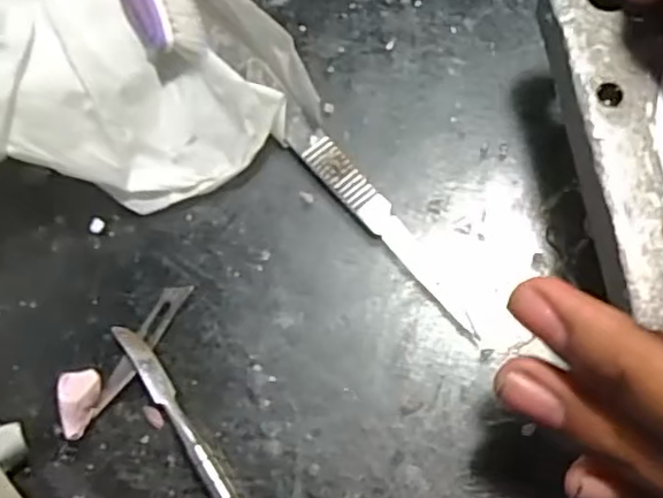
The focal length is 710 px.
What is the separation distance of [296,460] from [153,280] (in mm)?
63

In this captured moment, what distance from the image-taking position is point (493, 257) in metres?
0.196

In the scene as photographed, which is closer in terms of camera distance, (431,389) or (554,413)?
(554,413)

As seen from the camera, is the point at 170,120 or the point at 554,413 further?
the point at 170,120

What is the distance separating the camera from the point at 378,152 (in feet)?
0.698

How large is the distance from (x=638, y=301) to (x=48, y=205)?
16.1cm

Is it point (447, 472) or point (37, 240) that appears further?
point (37, 240)

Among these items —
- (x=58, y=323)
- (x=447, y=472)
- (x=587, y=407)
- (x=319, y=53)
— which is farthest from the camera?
(x=319, y=53)

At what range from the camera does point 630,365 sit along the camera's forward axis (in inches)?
5.20

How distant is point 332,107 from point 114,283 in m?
0.080

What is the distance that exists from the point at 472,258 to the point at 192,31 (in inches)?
4.13

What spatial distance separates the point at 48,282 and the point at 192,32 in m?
0.082

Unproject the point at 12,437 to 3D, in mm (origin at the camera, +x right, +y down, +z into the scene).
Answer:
(-77, 46, 184)

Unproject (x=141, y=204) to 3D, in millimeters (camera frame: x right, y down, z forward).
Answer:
(-52, -12, 207)

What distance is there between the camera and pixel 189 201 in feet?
0.687

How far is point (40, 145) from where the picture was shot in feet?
0.625

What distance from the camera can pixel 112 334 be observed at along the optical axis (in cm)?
19.6

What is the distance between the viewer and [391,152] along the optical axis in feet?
0.696

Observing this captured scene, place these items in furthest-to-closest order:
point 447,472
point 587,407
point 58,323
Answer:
point 58,323 > point 447,472 > point 587,407

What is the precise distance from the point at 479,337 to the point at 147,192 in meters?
0.100

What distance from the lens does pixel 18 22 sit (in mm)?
187

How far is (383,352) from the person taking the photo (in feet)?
0.624

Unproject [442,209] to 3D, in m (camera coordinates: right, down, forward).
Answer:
(0.032, -0.011, 0.203)
